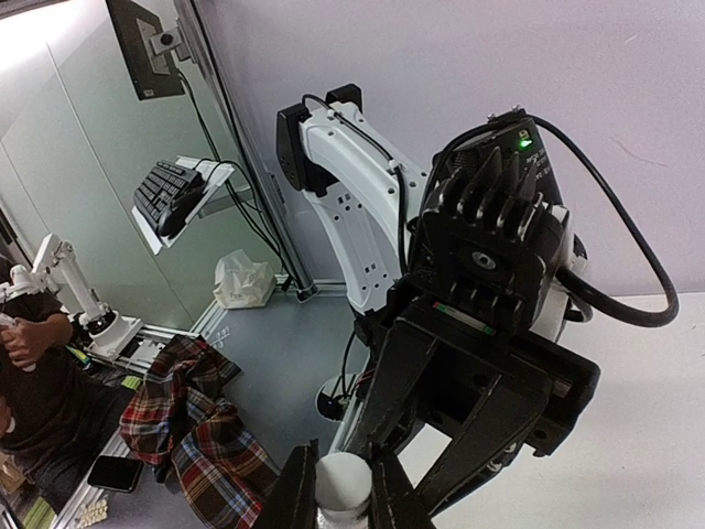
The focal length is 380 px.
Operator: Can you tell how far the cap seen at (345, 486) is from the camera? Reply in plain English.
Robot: The cap seen at (345, 486) has a depth from the camera of 8.0 centimeters.
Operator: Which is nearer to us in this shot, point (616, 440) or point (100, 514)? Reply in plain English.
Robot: Out of point (616, 440) and point (100, 514), closest to the camera is point (616, 440).
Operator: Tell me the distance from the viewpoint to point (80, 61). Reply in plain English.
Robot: The estimated depth of point (80, 61) from the camera is 112.9 centimeters.
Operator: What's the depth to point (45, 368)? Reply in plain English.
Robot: Looking through the camera, point (45, 368) is about 73.0 centimeters away.
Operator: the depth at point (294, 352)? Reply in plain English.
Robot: The depth of point (294, 352) is 74.0 centimeters.
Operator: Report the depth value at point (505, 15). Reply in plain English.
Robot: The distance from the camera to point (505, 15) is 42.7 centimeters.
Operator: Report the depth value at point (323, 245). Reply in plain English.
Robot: The z-distance from the camera to point (323, 245) is 81.3 centimeters.
